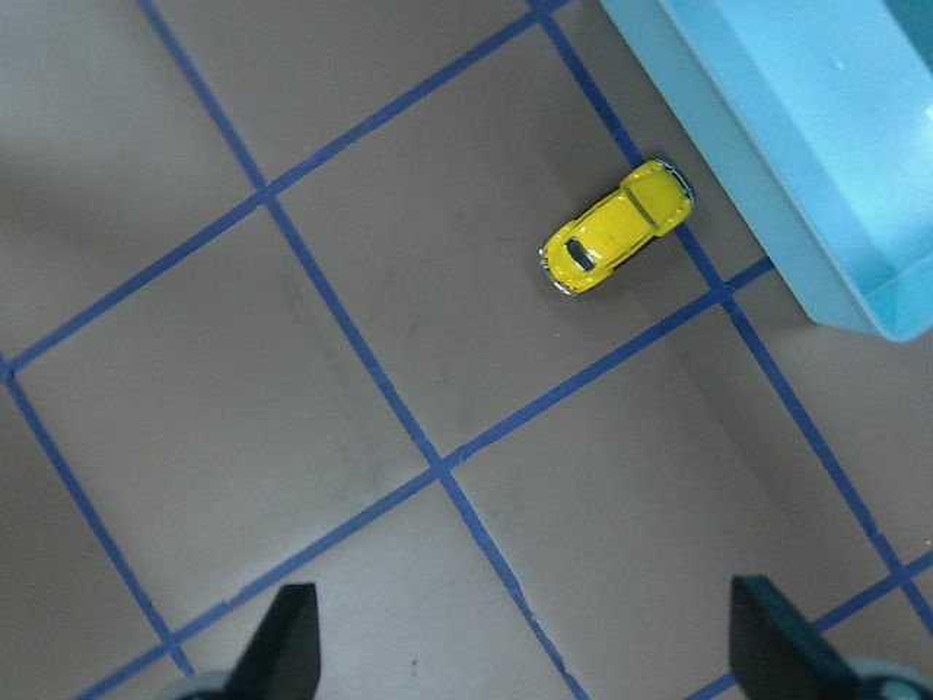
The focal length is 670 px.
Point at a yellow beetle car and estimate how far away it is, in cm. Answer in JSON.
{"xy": [652, 200], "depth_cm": 45.3}
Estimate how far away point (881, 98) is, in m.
0.47
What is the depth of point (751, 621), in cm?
13.4
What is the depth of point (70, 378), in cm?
51.1
